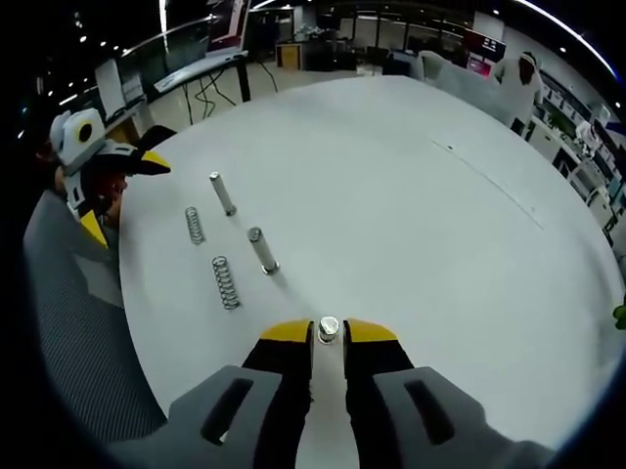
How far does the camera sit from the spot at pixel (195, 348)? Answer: Around 14.2 centimeters.
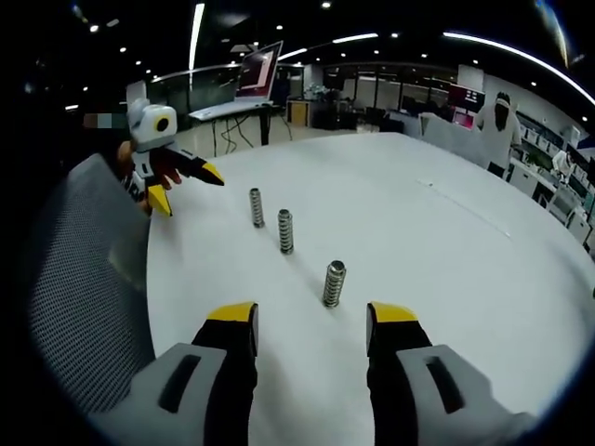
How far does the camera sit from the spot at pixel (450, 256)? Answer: Around 22.4 centimeters.
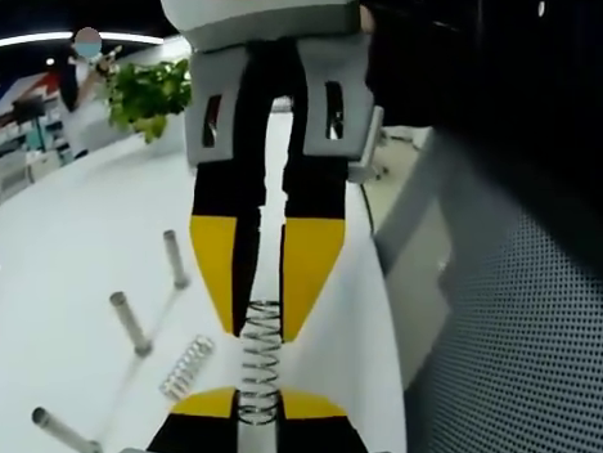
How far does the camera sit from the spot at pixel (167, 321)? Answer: Around 20.1 centimeters.
